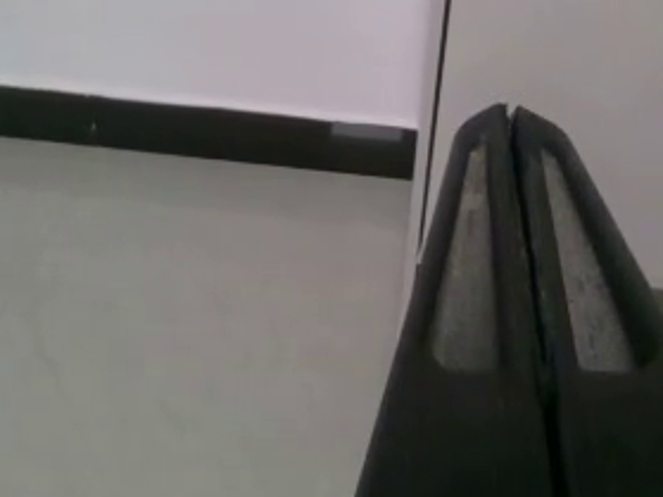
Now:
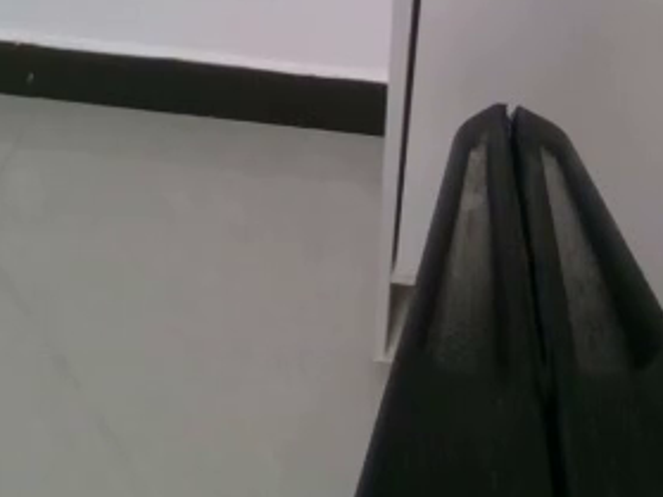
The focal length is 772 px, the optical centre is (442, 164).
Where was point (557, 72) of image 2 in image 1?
[557, 57]
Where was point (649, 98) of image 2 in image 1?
[626, 78]
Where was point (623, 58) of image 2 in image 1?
[606, 45]
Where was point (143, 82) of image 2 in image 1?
[194, 128]
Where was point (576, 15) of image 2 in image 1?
[570, 10]
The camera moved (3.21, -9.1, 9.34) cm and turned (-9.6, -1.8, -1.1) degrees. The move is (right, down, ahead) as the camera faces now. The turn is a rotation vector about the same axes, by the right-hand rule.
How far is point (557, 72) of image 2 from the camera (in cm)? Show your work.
In image 1: (557, 57)
Lens distortion: small
Without the rotation = (557, 57) rotated by (9.6, 1.8, 1.1) degrees = (590, -78)
Disparity in y = -78 - 72 = -150 px
Pixels from centre = -78 - 164 = -242 px
Depth = (focal length * move down - pixels from centre * move ahead) / disparity = (772 * (-9.1) - (-242) * 9.34) / (-150) = (-7025.2 - (-2260.28)) / (-150) = -4764.92 / (-150) = 31.8 cm
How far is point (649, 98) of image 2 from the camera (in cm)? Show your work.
In image 1: (626, 78)
Lens distortion: small
Without the rotation = (626, 78) rotated by (9.6, 1.8, 1.1) degrees = (661, -54)
Disparity in y = -54 - 98 = -152 px
Pixels from centre = -54 - 164 = -218 px
Depth = (focal length * move down - pixels from centre * move ahead) / disparity = (772 * (-9.1) - (-218) * 9.34) / (-152) = (-7025.2 - (-2036.12)) / (-152) = -4989.08 / (-152) = 32.8 cm
